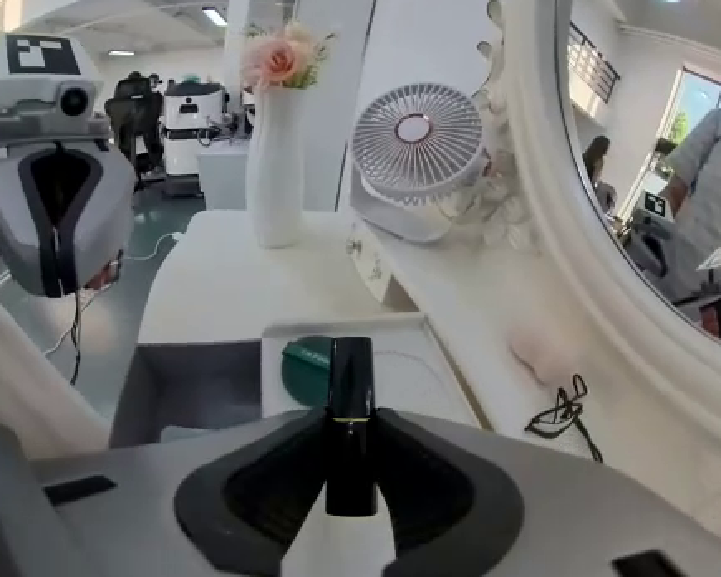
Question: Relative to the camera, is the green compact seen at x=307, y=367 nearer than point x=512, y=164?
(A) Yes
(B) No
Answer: (A) Yes

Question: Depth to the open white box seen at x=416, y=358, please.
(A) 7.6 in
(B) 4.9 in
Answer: (A) 7.6 in

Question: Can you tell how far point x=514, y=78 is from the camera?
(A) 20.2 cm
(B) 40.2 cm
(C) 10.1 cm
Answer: (A) 20.2 cm

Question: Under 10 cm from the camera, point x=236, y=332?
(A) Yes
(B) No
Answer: (B) No

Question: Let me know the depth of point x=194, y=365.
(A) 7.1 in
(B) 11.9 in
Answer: (A) 7.1 in

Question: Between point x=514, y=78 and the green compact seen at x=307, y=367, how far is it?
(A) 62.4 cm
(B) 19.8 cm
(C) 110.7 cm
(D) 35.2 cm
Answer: (D) 35.2 cm

